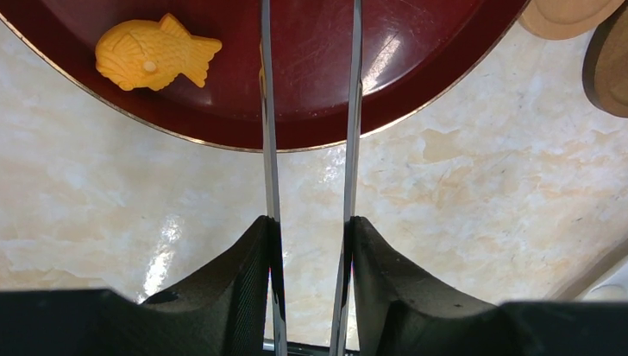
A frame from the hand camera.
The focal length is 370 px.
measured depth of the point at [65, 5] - 18.7 cm
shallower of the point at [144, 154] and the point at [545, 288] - The point at [144, 154]
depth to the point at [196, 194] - 26.6 cm
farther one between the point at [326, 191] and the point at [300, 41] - The point at [326, 191]
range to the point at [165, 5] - 19.6 cm
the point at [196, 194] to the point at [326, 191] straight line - 9.6 cm
